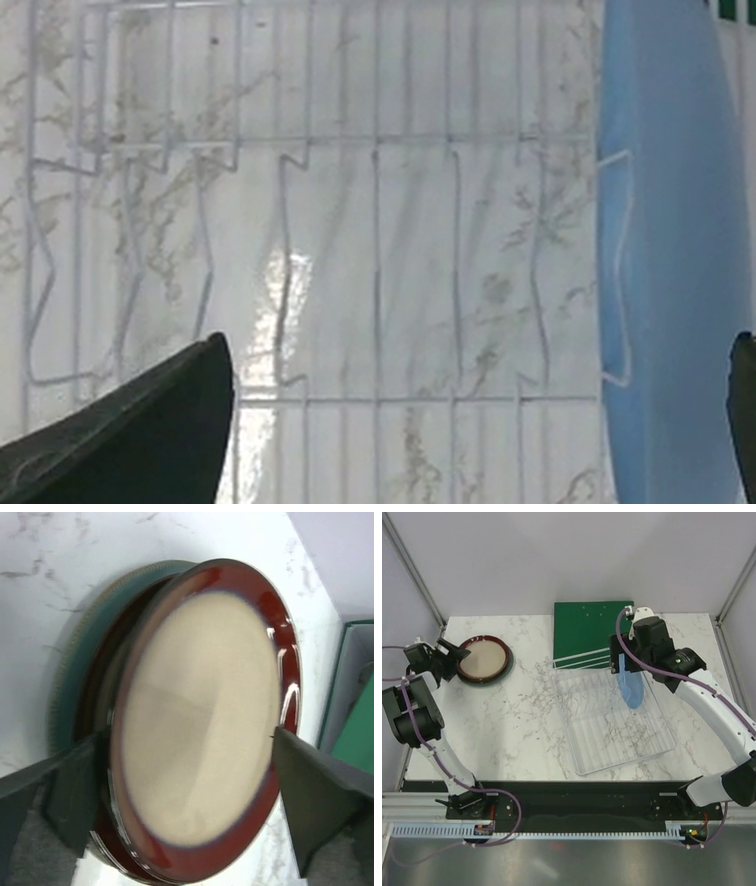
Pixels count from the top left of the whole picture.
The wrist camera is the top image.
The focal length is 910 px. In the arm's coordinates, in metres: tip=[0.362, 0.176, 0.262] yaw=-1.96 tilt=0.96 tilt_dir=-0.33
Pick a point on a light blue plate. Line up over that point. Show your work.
Light blue plate: pixel (675, 352)
Spot straight below the gripper: (526, 339)
Error right in the picture ≈ 0.040 m
Error up in the picture ≈ 0.000 m
Picture right, in the arm's axes = (cos(yaw), sin(yaw)) = (cos(-1.96), sin(-1.96)) = (-0.379, -0.925)
Picture up, in the arm's axes = (-sin(yaw), cos(yaw)) = (0.925, -0.379)
Move = error right · picture right + error up · picture up = 0.040 · (-0.379, -0.925) + 0.000 · (0.925, -0.379) = (-0.015, -0.037) m
New position = tip + move = (0.362, 0.176) + (-0.015, -0.037) = (0.347, 0.139) m
Length of the move = √((-0.015)² + (-0.037)²) = 0.040 m
Lined up before the move (within 0.02 m)? 0.040 ≥ 0.02, so no
